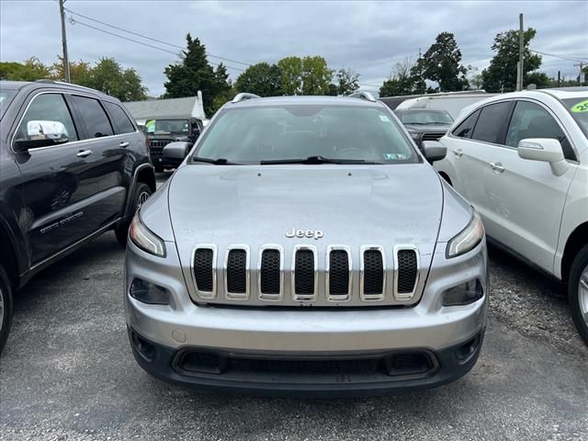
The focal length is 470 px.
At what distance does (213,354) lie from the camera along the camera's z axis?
2.15m

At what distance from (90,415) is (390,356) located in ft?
5.31

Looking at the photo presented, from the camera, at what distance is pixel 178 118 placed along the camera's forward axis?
594 inches

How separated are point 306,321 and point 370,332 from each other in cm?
29

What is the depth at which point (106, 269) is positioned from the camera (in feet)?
16.1

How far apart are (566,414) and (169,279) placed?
85.1 inches

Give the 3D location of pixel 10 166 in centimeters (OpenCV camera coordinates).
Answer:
(-193, -37, 323)

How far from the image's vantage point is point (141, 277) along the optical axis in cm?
230

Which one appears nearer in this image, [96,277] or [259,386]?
[259,386]

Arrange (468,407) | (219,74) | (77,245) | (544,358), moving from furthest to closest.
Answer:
1. (219,74)
2. (77,245)
3. (544,358)
4. (468,407)

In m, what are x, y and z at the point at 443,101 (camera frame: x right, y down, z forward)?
(6.82, -5.44, 21.64)

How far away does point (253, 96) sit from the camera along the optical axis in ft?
15.6

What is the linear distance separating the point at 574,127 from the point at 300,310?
2.66 meters

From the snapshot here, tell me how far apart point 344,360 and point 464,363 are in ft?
1.95

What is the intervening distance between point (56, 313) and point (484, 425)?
3.23 meters

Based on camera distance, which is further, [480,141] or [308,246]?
[480,141]

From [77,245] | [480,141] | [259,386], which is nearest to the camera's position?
[259,386]

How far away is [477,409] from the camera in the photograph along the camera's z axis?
2541mm

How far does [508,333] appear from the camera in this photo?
11.3 feet

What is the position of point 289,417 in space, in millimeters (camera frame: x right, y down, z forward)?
(-22, 1034, 2486)

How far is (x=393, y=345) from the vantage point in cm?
208

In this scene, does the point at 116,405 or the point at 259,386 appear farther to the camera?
the point at 116,405

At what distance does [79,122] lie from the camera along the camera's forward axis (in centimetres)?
453
